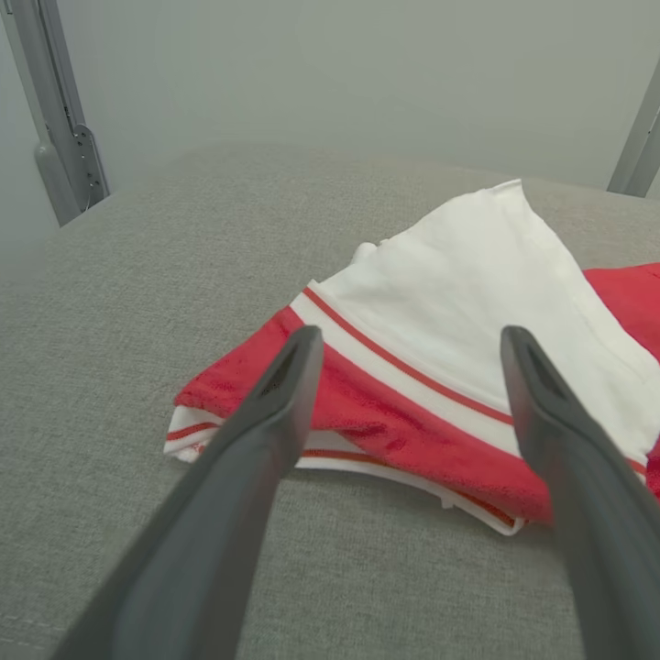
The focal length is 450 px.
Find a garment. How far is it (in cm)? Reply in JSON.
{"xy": [476, 273], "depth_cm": 19.5}
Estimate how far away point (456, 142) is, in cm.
77.8
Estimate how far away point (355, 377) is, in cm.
18.5
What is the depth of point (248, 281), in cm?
28.0
